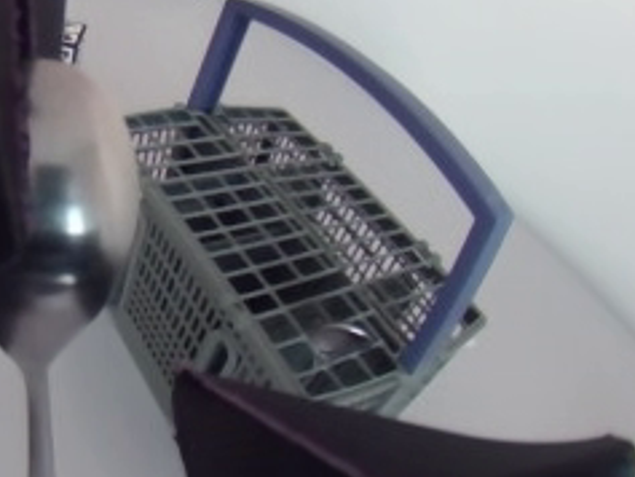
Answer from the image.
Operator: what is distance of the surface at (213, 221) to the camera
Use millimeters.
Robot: Roughly 318mm
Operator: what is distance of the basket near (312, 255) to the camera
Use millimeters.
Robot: Roughly 325mm
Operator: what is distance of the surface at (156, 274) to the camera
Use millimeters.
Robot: Roughly 332mm
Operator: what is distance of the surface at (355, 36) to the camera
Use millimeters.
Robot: Roughly 855mm
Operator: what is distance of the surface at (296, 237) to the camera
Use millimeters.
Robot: Roughly 331mm
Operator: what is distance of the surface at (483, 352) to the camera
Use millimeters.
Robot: Roughly 528mm
